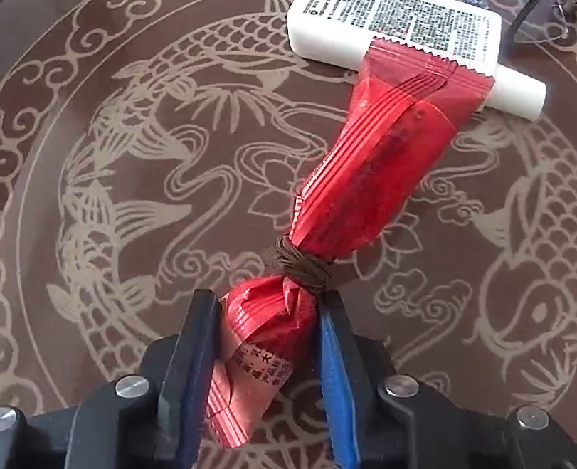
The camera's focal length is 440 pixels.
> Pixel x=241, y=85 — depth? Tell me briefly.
Roughly 168 millimeters.
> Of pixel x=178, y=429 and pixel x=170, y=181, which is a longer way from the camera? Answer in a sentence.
Pixel x=170, y=181 is farther.
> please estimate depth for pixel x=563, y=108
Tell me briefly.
154 millimeters or so.
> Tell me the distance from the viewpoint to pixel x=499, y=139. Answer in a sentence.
It's about 152 millimeters away.
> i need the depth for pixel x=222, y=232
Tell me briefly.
149 millimeters from the camera.
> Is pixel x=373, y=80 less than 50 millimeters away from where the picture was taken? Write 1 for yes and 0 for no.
0
